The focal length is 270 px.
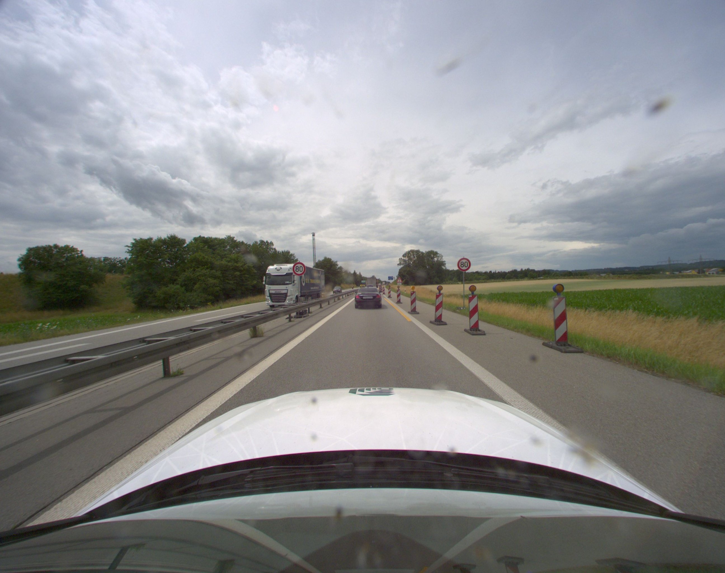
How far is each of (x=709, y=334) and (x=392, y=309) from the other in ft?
44.6

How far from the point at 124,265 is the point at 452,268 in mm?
60429

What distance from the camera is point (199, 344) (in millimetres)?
5642

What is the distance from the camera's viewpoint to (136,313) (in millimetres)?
49458

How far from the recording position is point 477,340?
7459mm

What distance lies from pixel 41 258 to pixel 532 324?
78138mm

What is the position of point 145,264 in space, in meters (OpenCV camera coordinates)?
(-41.29, -3.79, 50.33)

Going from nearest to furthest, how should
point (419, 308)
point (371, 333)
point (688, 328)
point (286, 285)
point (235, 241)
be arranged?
point (371, 333)
point (688, 328)
point (419, 308)
point (286, 285)
point (235, 241)

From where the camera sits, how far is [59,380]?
3154mm

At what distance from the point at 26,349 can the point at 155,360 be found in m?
8.43

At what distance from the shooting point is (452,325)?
1004 centimetres

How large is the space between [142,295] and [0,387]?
204ft

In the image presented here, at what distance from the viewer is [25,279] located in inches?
1995

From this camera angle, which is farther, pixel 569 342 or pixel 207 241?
pixel 207 241

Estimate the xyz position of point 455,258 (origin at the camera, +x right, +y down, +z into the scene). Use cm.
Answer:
(481, -143, 1490)

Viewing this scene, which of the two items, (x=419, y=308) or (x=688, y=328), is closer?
(x=688, y=328)

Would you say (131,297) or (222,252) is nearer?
(131,297)

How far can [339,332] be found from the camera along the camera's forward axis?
28.9 feet

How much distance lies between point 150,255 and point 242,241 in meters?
23.3

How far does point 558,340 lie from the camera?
20.6 ft

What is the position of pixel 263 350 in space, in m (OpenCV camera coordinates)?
(-2.53, 1.58, 6.59)

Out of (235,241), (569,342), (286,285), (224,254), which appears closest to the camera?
(569,342)

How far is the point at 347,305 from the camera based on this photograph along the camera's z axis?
21.6 m
